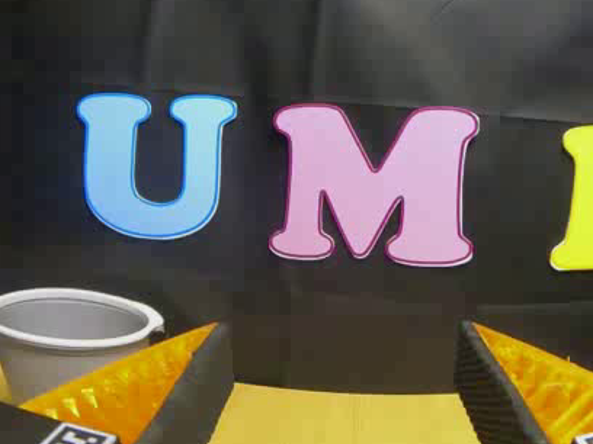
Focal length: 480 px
Tell me the distance from the viewpoint to the point at [224, 160].
=> 31.0 inches
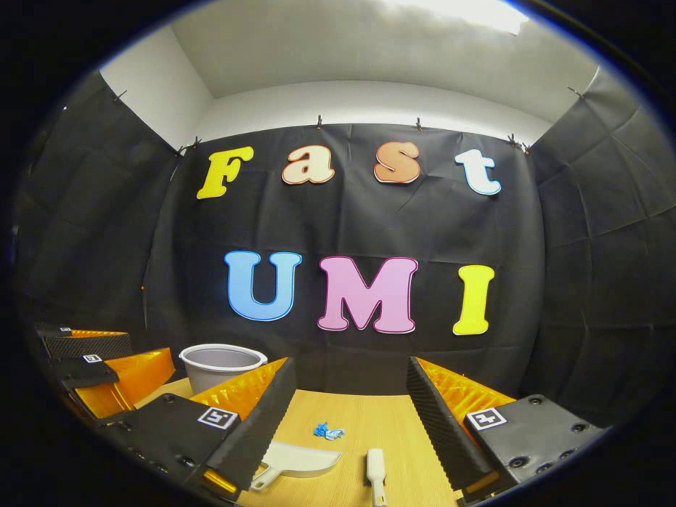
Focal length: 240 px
Tell me the distance from the viewpoint to the point at [367, 322].
=> 29.8 inches
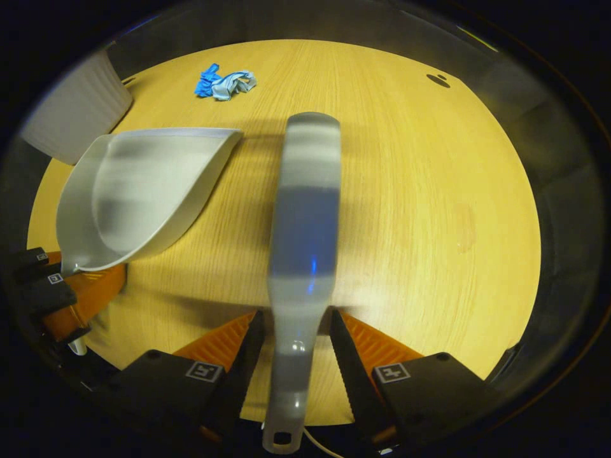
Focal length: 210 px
Tell me the distance from the viewpoint to the point at [434, 206].
=> 6.3 inches
